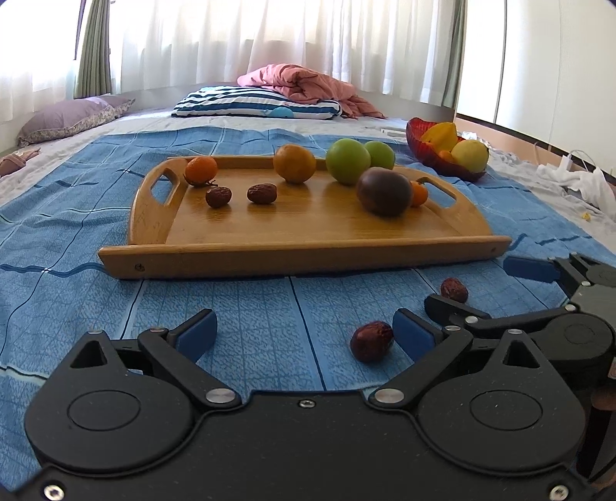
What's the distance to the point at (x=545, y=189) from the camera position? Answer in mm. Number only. 597
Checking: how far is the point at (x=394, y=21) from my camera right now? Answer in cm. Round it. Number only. 136
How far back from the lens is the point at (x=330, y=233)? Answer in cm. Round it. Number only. 26
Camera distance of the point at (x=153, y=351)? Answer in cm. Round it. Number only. 8
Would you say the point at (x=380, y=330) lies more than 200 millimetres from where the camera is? no
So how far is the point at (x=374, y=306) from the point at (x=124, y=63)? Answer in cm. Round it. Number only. 189
